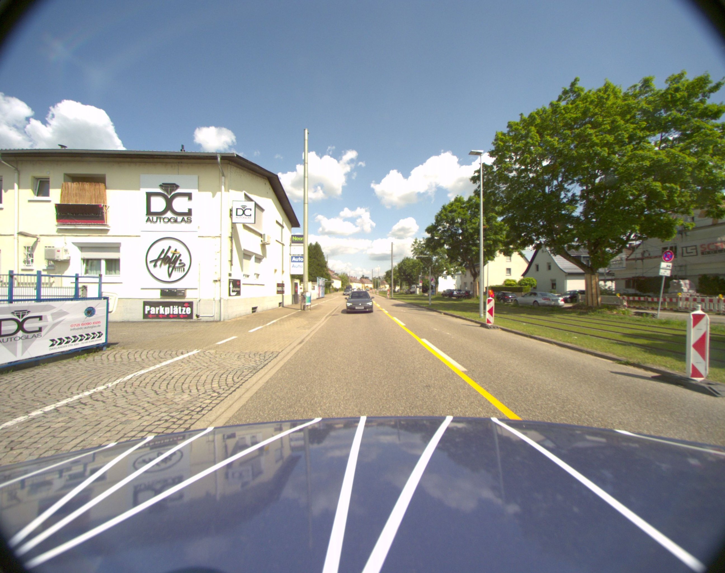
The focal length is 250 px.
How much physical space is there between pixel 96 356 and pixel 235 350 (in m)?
2.92

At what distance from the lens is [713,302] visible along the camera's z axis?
53.9 feet

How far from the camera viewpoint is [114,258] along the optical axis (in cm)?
1142

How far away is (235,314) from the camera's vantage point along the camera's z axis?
1200 cm

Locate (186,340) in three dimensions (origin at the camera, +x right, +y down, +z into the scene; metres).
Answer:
(-5.53, 1.60, 7.94)

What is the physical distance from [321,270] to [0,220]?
53.9 metres

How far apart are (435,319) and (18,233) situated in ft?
64.1

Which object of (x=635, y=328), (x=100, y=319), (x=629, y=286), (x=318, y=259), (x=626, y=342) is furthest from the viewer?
(x=318, y=259)

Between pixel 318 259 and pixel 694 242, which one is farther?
pixel 318 259

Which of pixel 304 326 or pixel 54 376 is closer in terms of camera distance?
pixel 54 376

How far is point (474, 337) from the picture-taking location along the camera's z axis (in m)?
8.62

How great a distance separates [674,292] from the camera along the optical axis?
66.3 feet

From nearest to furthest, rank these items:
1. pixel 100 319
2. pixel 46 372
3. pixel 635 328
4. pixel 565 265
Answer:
pixel 46 372, pixel 100 319, pixel 635 328, pixel 565 265

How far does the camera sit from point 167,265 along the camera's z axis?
1122cm

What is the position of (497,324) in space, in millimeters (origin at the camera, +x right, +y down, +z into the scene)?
(6074, 1572, 11559)

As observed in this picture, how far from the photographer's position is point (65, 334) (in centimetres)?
522

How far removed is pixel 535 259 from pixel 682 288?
2285cm

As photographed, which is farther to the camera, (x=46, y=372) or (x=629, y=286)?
(x=629, y=286)

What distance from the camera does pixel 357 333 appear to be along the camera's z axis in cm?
963

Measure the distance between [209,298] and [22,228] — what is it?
8634 millimetres

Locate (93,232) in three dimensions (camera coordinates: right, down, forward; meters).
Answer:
(-11.83, -2.49, 11.15)

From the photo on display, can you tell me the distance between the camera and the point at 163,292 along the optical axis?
36.6 ft

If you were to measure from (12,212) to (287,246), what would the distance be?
13396 millimetres
